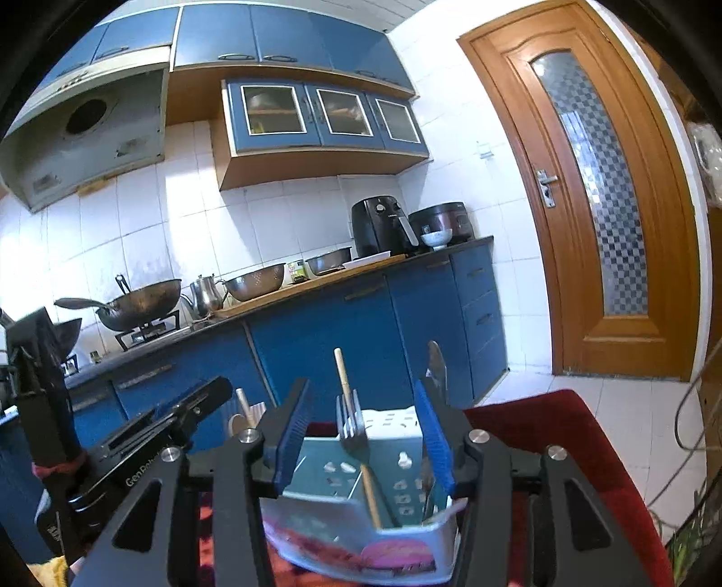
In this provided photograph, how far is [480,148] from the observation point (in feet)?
3.855

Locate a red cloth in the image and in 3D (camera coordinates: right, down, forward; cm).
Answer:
(542, 434), at (24.1, 16.1, 28.8)

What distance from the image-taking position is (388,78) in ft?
3.710

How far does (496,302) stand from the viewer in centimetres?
138.9

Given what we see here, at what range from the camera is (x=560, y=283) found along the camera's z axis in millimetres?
1100

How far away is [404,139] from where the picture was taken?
128.6cm

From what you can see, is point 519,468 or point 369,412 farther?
point 369,412

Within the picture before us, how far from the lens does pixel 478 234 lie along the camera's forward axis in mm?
1391

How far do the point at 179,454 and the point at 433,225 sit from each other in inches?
54.57

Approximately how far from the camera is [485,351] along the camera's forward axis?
131.5 centimetres

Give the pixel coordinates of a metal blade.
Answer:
[437,361]

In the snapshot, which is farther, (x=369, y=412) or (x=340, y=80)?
(x=340, y=80)

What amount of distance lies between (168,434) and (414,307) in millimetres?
933

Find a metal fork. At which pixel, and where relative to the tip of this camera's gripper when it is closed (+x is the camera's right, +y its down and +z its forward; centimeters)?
[352,429], offset (-0.8, 4.8, 6.2)

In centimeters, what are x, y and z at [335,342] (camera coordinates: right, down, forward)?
(-7.8, 8.3, 79.3)

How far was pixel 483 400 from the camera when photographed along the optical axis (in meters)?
1.297

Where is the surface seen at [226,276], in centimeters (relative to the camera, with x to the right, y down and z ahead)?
(-57.5, -16.0, 107.2)

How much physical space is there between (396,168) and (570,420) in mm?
1610

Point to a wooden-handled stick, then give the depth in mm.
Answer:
[343,375], 218 mm

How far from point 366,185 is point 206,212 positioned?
0.918 m

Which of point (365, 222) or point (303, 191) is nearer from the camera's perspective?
point (365, 222)
